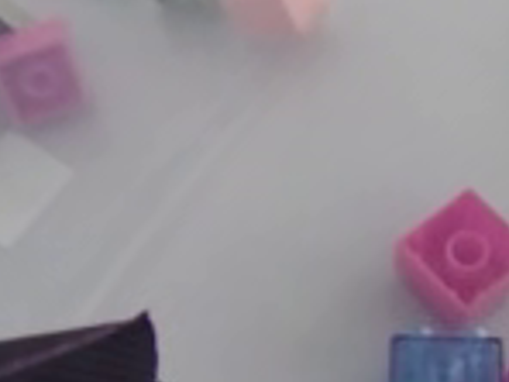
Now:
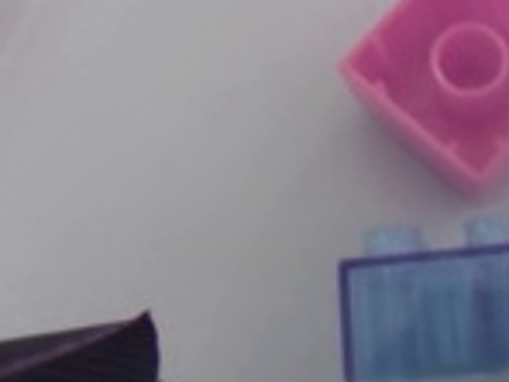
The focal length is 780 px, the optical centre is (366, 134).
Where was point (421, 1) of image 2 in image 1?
[444, 215]
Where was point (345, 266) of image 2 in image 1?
[395, 339]
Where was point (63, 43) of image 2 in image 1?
[207, 202]
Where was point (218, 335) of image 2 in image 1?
out of view
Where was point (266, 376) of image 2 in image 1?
out of view
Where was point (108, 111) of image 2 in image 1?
[235, 250]
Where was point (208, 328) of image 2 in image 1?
out of view
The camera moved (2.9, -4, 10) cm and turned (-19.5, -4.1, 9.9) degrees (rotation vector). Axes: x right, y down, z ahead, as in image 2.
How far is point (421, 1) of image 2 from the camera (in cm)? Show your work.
Same point in image 1: (444, 215)
Lens distortion: small
With the camera's turn undone = (444, 215) rotated by (19.5, 4.1, -9.9) degrees = (494, -74)
Shift in y = -74 - 1 = -75 px
Pixels from centre = -74 - 134 = -208 px
Depth = (focal length × move down - pixels from centre × move ahead) / shift = (780 × (-4) - (-208) × 10) / (-75) = (-3120 - (-2080)) / (-75) = -1040 / (-75) = 13.9 cm
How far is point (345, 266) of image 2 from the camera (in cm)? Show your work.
Same point in image 1: (395, 339)
Lens distortion: small
With the camera's turn undone = (395, 339) rotated by (19.5, 4.1, -9.9) degrees = (461, 58)
Shift in y = 58 - 266 = -208 px
Pixels from centre = 58 - 134 = -76 px
Depth = (focal length × move down - pixels from centre × move ahead) / shift = (780 × (-4) - (-76) × 10) / (-208) = (-3120 - (-760)) / (-208) = -2360 / (-208) = 11.3 cm
